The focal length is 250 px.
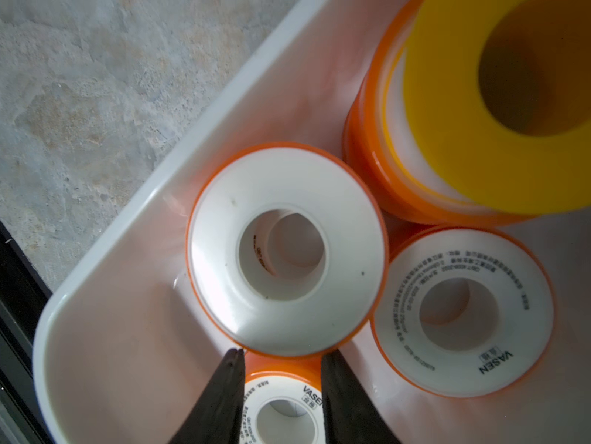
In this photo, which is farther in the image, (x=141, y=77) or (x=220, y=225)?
(x=141, y=77)

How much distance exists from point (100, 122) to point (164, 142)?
0.131 feet

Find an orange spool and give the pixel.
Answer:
(516,96)

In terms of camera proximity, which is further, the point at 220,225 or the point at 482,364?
the point at 482,364

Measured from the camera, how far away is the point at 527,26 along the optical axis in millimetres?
61

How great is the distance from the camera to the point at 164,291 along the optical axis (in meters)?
0.14

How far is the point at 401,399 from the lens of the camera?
5.60 inches

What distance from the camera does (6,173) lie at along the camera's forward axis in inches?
5.63

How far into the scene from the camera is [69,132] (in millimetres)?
136

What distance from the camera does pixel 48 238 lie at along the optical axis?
0.15 m

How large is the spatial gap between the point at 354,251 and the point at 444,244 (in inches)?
2.03

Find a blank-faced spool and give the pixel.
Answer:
(286, 250)

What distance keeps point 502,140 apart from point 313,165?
0.142 feet

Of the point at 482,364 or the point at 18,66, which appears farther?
the point at 18,66

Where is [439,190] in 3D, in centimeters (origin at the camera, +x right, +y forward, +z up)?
(3.8, 7.0, 0.8)

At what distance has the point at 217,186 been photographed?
0.08 meters

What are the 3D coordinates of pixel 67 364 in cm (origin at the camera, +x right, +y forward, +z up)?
(-10.1, 10.3, -5.8)

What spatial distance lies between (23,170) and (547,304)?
277mm

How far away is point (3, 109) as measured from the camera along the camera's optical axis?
13.6 cm
